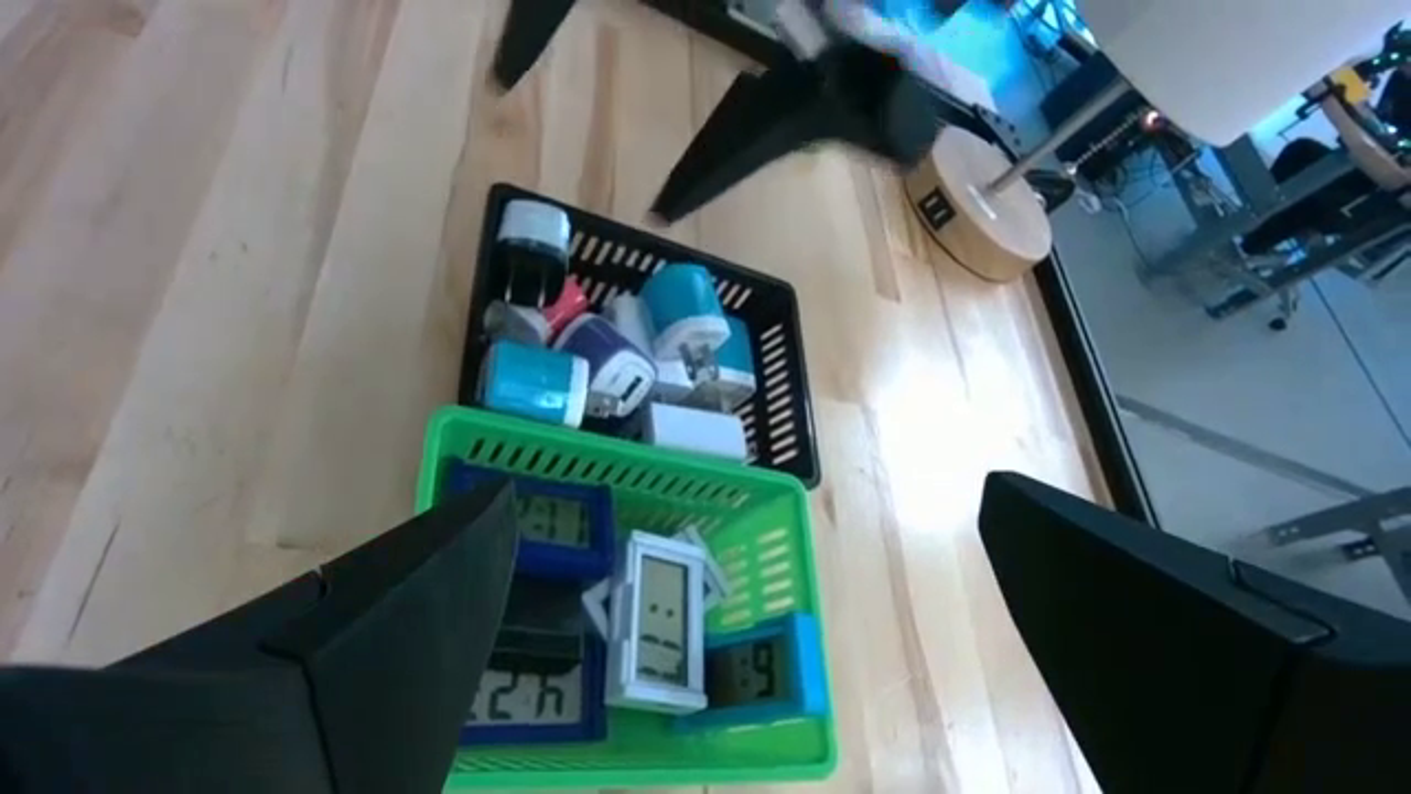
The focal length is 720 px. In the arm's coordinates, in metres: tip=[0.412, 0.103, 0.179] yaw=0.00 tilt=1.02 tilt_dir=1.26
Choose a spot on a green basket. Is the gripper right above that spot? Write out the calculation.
Green basket: at (741, 503)
Where the gripper would land: (498, 708)
Offset right in the image ~ 0.084 m
Offset up in the image ~ 0.084 m
Image right, in the arm's axes = (cos(yaw), sin(yaw)) = (cos(0.00), sin(0.00)) = (1.000, 0.000)
Image up, in the arm's axes = (-sin(yaw), cos(yaw)) = (0.000, 1.000)
Move = offset right * image right + offset up * image up = 0.084 * (1.000, 0.000) + 0.084 * (0.000, 1.000) = (0.084, 0.084) m
Target = tip + move = (0.412, 0.103) + (0.084, 0.084) = (0.496, 0.187) m
Distance to move = sqrt(0.084**2 + 0.084**2) = 0.119 m
Lined up (within 0.02 m)? 0.119 >= 0.02, so no
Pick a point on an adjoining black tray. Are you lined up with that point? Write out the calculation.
Adjoining black tray: at (620, 254)
Where the gripper would land: (498, 708)
Offset right in the image ~ 0.019 m
Offset up in the image ~ 0.194 m
Image right, in the arm's axes = (cos(yaw), sin(yaw)) = (cos(0.00), sin(0.00)) = (1.000, 0.000)
Image up, in the arm's axes = (-sin(yaw), cos(yaw)) = (0.000, 1.000)
Move = offset right * image right + offset up * image up = 0.019 * (1.000, 0.000) + 0.194 * (0.000, 1.000) = (0.019, 0.194) m
Target = tip + move = (0.412, 0.103) + (0.019, 0.194) = (0.431, 0.297) m
Distance to move = sqrt(0.019**2 + 0.194**2) = 0.195 m
Lined up (within 0.02 m)? 0.195 >= 0.02, so no
